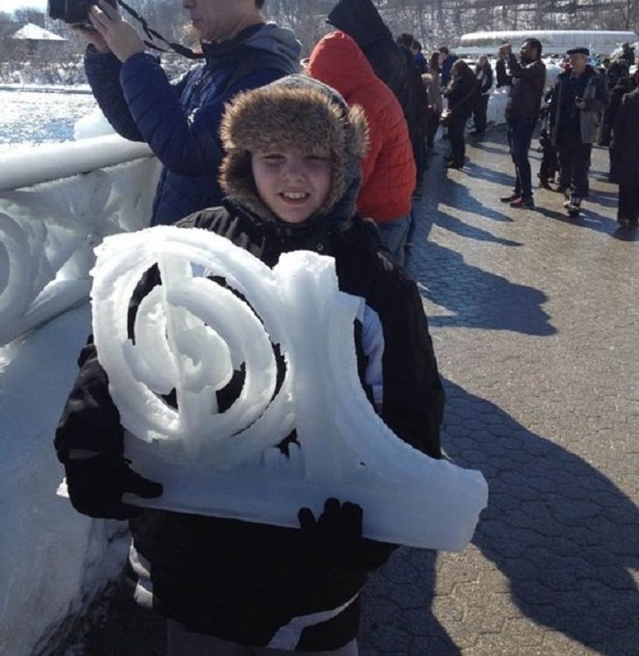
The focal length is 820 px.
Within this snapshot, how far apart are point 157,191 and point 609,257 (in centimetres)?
686

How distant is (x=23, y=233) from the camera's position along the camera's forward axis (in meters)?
2.58

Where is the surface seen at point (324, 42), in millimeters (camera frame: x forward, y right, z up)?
(3965, 23, 1378)

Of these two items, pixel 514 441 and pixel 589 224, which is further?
pixel 589 224

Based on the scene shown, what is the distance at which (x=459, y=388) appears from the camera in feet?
16.3

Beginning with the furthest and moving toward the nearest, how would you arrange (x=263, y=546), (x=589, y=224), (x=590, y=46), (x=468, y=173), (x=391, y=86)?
(x=590, y=46) → (x=468, y=173) → (x=589, y=224) → (x=391, y=86) → (x=263, y=546)

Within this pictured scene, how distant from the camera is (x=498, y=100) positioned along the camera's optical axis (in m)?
22.3

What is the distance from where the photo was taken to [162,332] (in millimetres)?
1481

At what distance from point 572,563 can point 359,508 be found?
2065 mm

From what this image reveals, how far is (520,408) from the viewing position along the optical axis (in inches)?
184

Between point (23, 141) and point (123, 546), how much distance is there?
6.96 ft

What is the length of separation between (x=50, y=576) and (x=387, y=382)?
128cm

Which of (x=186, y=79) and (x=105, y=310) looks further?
(x=186, y=79)

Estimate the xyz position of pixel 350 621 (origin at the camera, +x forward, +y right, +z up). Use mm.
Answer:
(1914, 72, -684)

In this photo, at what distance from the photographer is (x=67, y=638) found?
2.54m

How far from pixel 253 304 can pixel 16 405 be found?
1445 millimetres

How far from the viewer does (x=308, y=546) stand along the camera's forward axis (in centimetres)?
156

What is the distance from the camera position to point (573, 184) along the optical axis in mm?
10844

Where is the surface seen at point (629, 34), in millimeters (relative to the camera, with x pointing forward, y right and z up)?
(64125, 24236, 22903)

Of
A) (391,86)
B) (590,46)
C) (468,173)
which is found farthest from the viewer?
(590,46)

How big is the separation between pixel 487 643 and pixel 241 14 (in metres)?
2.23

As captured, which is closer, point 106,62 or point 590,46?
point 106,62

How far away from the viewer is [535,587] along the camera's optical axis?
3.05 metres
